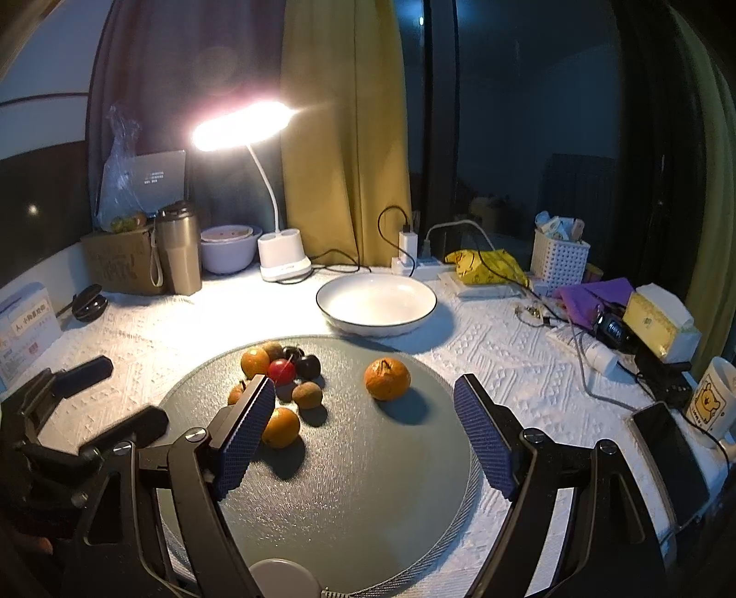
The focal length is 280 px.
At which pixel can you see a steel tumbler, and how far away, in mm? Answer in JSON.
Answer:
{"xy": [178, 248], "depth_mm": 412}

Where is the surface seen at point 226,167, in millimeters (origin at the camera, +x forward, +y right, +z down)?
(556, -322, -314)

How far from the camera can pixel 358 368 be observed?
312 mm

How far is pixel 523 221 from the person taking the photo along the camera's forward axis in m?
0.633

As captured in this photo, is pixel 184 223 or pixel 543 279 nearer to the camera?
pixel 184 223

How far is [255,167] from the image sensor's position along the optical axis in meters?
0.558

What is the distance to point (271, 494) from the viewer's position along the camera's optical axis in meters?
0.170

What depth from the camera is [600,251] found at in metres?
0.667

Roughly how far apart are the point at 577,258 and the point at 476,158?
31.4cm

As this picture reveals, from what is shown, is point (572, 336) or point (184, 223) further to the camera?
point (184, 223)

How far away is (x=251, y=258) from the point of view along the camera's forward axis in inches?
22.43

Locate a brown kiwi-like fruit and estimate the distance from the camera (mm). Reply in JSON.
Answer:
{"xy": [307, 394], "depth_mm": 246}

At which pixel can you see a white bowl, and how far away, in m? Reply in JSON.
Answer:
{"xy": [376, 303], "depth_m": 0.447}

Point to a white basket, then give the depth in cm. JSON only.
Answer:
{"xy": [558, 257], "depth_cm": 43.3}

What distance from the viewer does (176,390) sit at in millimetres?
256

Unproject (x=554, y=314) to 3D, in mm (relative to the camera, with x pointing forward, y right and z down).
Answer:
(378, 305, 22)

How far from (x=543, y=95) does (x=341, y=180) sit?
574 millimetres

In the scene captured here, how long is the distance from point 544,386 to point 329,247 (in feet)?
1.621

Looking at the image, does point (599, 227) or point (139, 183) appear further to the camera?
point (599, 227)

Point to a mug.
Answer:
(710,400)

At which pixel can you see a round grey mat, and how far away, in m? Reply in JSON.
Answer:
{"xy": [359, 482], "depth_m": 0.186}

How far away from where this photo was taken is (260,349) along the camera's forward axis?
290 millimetres

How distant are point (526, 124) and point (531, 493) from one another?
747mm
